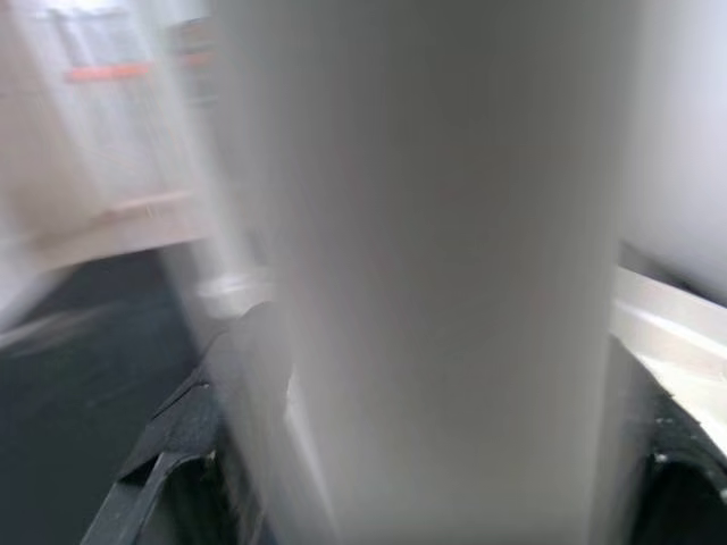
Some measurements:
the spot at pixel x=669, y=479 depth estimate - 6.3 centimeters
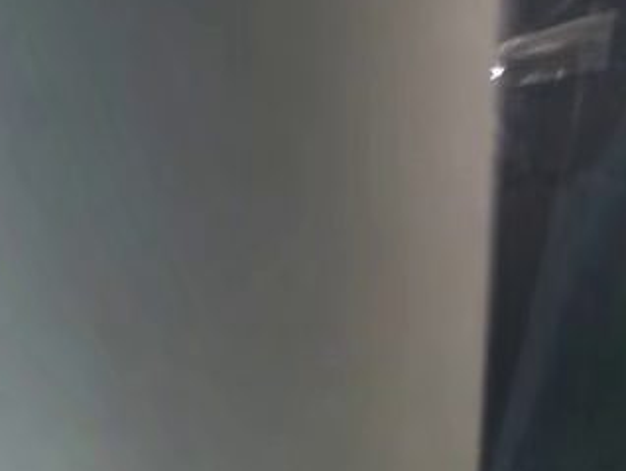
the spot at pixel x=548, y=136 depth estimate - 47.7 centimeters
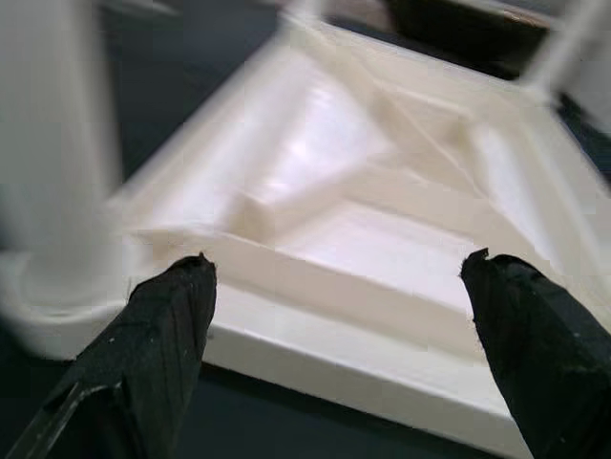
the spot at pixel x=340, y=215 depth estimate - 25.0 centimeters
